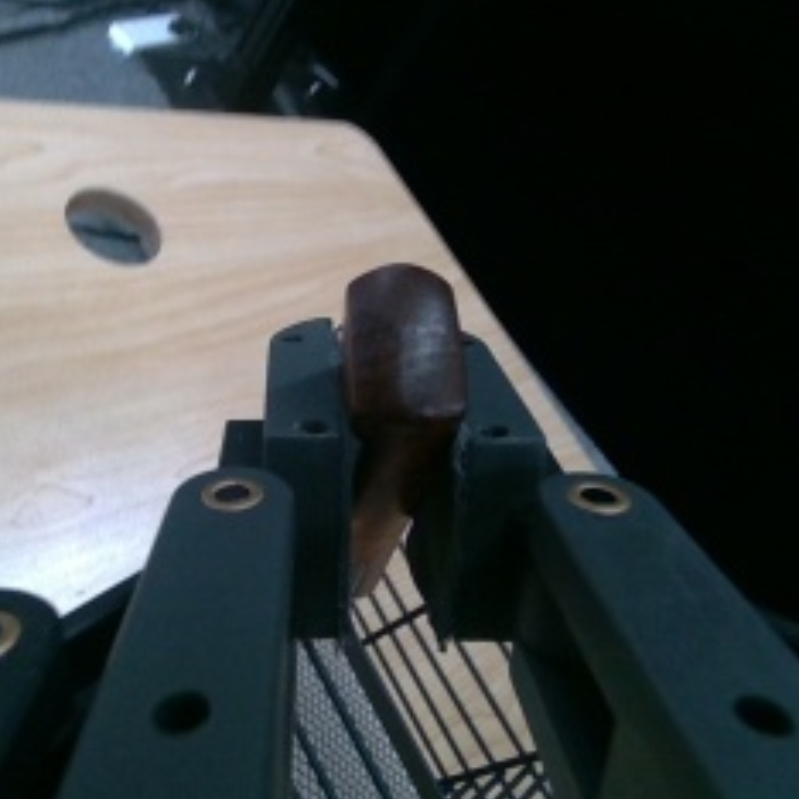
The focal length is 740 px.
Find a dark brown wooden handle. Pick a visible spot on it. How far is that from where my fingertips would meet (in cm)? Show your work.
Where the fingertips would meet: at (357, 364), depth ≈ 10.8 cm
Dark brown wooden handle: at (401, 349), depth ≈ 8.8 cm
Forward = object depth - fingertip depth = 8.8 - 10.8 = -2.0 cm
Right of the fingertips ≈ 0.4 cm
Down from the fingertips ≈ -0.1 cm
Total distance = sqrt(forward^2 + right^2 + down^2) = sqrt((-2.0)^2 + 0.4^2 + (-0.1)^2) = 2.0 cm
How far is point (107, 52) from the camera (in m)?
1.548
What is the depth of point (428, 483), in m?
0.094
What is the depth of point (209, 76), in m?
1.683
